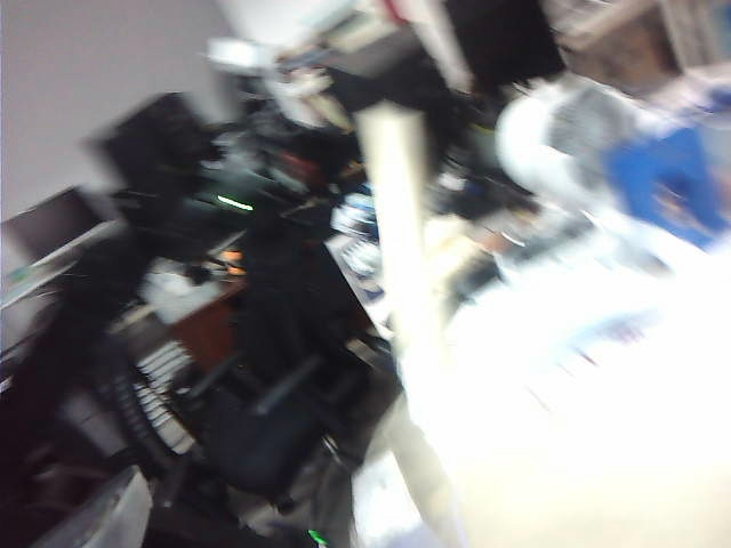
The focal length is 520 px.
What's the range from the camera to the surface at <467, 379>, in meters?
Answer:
0.768 m
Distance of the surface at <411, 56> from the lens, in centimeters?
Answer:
133.4 cm
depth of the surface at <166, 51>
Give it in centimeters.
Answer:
340.8 cm
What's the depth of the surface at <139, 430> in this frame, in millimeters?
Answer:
1694 mm
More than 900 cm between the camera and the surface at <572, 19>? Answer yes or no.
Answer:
no
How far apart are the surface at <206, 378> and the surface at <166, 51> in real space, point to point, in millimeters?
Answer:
2467 mm
